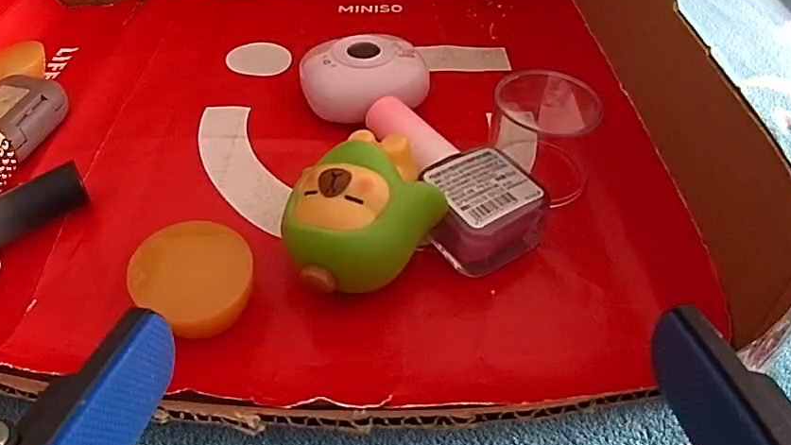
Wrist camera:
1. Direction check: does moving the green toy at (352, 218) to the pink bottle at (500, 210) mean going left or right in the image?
Right.
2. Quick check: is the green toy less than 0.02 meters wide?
No.
